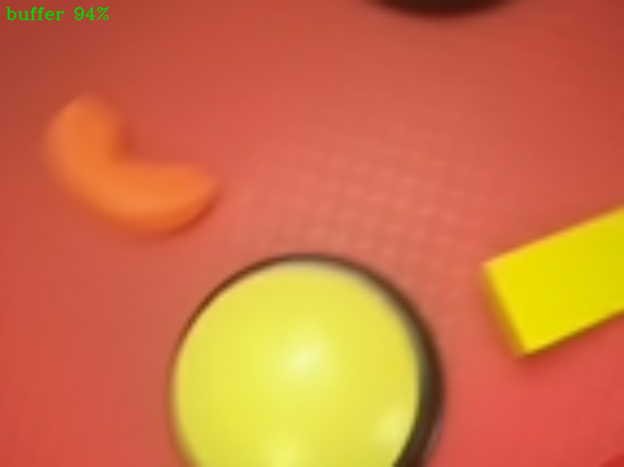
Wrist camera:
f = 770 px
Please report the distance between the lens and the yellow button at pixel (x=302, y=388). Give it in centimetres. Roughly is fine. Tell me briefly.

Close to 22 centimetres.

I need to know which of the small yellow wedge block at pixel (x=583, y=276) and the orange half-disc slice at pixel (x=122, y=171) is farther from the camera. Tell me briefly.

Looks like the orange half-disc slice.

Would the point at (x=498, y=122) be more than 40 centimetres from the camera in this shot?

no

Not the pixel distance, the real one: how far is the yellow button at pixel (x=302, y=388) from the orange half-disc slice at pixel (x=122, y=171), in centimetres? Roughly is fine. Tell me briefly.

Somewhere around 11 centimetres.

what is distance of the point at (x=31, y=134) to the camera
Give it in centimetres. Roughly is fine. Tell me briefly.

29 centimetres or so.

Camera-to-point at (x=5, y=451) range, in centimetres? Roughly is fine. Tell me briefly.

I'd estimate 27 centimetres.

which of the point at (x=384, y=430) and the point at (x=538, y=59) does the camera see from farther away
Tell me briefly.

It's the point at (x=538, y=59).

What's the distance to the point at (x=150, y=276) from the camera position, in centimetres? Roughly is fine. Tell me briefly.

I'd say 27 centimetres.

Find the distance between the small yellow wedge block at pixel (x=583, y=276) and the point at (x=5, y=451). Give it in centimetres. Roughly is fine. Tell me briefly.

approx 20 centimetres

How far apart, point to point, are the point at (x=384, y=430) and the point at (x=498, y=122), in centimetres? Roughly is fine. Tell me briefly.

Just about 12 centimetres.

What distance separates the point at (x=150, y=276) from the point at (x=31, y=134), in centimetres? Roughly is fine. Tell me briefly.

It comes to 7 centimetres.

